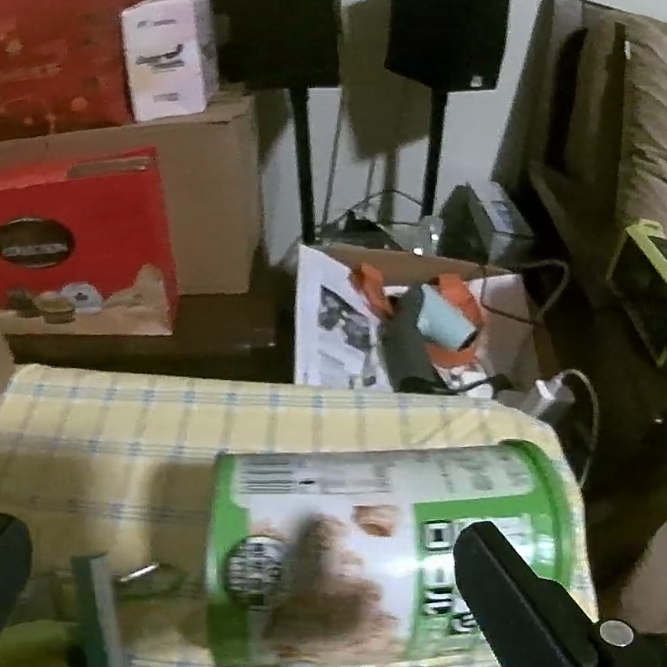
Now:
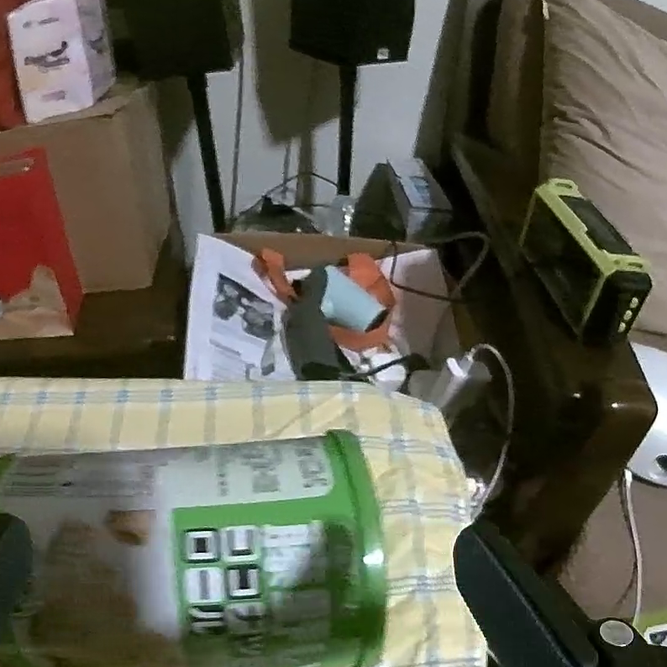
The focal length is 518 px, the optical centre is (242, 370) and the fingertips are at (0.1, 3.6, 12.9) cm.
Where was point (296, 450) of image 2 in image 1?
[495, 455]
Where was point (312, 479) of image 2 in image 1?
[516, 479]
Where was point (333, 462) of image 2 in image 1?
[529, 466]
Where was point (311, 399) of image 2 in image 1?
[449, 412]
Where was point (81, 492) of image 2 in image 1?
[324, 490]
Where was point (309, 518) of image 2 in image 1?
[520, 512]
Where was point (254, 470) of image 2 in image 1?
[469, 471]
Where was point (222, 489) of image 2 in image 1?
[449, 487]
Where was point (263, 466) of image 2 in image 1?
[476, 468]
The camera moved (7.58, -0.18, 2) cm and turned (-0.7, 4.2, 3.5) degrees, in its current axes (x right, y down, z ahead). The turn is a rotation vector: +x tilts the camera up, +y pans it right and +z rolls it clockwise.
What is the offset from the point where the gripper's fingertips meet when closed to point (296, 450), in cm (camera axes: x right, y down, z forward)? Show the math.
Match in image 1: (495, 455)
Lens distortion: too large to triangulate
Depth ≈ 18.8 cm
Right of the camera = (x − centre x) × depth / focal length = (296 − 242) × 18.8 / 518 = 2.0 cm
Down from the camera = (y − centre y) × depth / focal length = (450 − 370) × 18.8 / 518 = 2.9 cm
Offset = (right, down, depth) − fingertips = (2.0, 2.9, 18.8) − (0.1, 3.6, 12.9) = (1.9, -0.7, 5.9) cm
Between the fingers? no
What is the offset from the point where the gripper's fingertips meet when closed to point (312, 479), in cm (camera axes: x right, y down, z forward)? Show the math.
Match in image 1: (516, 479)
Lens distortion: too large to triangulate
Depth ≈ 17.3 cm
Right of the camera = (x − centre x) × depth / focal length = (312 − 242) × 17.3 / 518 = 2.3 cm
Down from the camera = (y − centre y) × depth / focal length = (479 − 370) × 17.3 / 518 = 3.6 cm
Offset = (right, down, depth) − fingertips = (2.3, 3.6, 17.3) − (0.1, 3.6, 12.9) = (2.2, 0.0, 4.4) cm
Between the fingers? no
